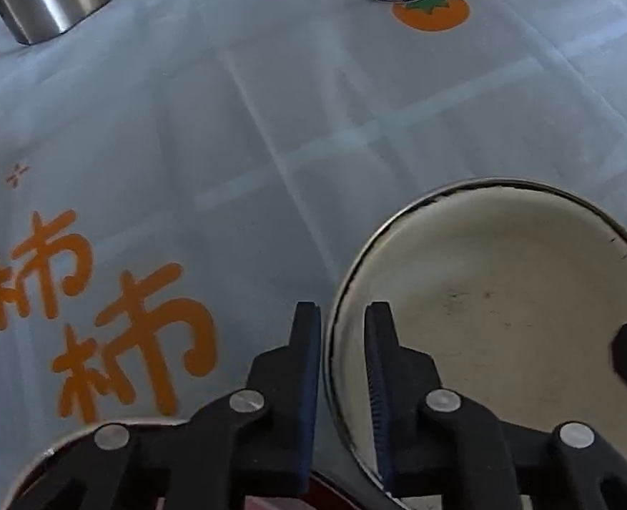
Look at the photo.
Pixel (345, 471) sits 5.5 inches from the camera.
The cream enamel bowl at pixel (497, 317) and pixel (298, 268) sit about 3.1 inches from each other.
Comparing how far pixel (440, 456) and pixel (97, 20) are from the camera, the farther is pixel (97, 20).
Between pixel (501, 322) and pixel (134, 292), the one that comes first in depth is pixel (501, 322).
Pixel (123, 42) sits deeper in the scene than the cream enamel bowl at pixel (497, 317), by 4.6 inches.
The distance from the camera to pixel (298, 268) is 6.9 inches.
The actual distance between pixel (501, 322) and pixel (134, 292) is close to 5.9 inches.
